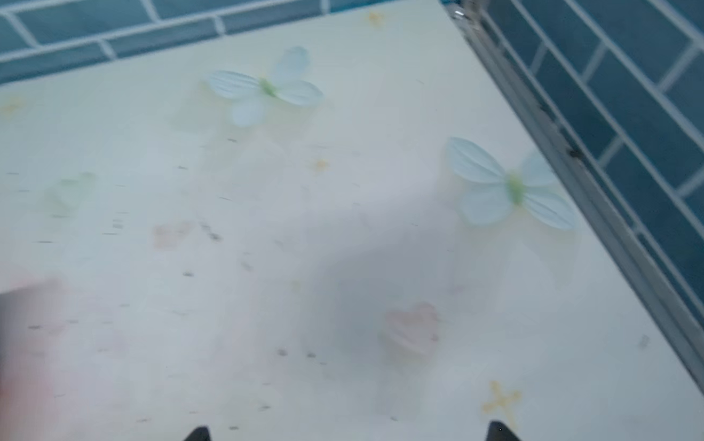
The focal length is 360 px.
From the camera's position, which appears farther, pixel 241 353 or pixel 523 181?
pixel 523 181

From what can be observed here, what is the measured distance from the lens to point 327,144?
0.32 metres

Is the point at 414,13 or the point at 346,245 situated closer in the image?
the point at 346,245

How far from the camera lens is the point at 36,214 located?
29.3cm

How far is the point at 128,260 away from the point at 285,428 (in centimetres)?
16.8

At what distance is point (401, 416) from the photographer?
0.22m

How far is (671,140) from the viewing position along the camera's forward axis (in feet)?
0.92

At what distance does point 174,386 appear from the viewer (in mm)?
225

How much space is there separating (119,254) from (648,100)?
0.42m

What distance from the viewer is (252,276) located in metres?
0.26

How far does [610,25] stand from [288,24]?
0.997ft

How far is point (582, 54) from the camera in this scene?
342 millimetres

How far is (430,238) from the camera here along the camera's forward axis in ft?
0.91

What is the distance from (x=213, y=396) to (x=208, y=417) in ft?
0.04

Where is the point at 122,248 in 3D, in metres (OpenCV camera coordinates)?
(-0.179, 0.021, 0.275)

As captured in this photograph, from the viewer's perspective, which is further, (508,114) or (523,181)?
(508,114)

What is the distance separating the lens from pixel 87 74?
373 millimetres

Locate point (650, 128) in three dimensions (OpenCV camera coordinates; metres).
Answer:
(0.233, -0.067, 0.294)

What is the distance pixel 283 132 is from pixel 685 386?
0.34 m

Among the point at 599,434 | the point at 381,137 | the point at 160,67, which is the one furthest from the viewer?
the point at 160,67

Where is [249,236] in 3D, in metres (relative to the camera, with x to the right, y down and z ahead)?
(-0.080, 0.012, 0.279)

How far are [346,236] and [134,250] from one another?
0.541ft

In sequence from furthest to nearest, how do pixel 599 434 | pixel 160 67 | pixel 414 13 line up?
pixel 414 13
pixel 160 67
pixel 599 434
